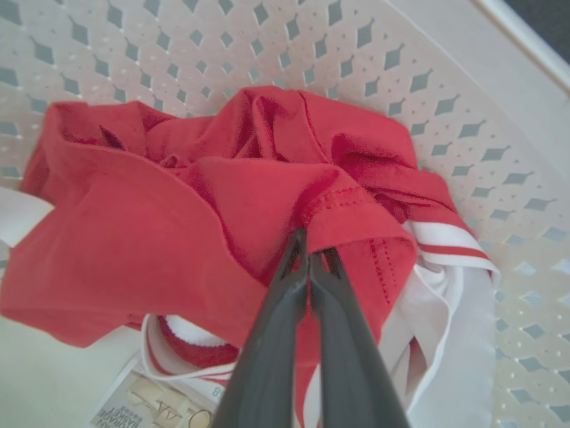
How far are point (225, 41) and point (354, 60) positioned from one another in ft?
0.187

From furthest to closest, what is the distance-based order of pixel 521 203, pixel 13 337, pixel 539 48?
pixel 13 337
pixel 521 203
pixel 539 48

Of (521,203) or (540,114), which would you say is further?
(521,203)

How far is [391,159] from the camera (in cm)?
13.8

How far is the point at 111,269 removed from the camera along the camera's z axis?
127mm

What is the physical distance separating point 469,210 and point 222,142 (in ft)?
0.411

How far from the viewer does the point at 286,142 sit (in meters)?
0.132

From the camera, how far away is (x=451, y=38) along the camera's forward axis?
0.097 meters

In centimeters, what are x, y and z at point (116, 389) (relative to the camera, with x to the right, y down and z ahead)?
(-8.9, 9.3, 15.1)

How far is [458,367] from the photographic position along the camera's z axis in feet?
0.400

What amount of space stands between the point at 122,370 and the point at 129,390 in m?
0.011

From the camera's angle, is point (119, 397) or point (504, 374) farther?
point (119, 397)

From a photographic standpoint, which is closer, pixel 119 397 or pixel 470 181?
pixel 470 181

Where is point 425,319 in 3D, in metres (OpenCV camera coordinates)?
(0.067, 0.050, 0.129)

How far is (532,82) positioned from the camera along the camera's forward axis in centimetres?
9.0

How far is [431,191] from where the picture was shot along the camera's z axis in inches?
5.14

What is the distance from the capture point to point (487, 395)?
0.385 feet

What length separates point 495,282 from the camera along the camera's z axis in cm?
13.1

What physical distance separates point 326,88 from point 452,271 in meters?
0.106

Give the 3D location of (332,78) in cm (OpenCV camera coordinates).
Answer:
(2.2, -6.3, 13.4)

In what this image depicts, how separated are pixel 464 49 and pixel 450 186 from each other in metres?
0.060

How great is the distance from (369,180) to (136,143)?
0.118 meters

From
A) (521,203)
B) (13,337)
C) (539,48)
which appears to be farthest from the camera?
(13,337)
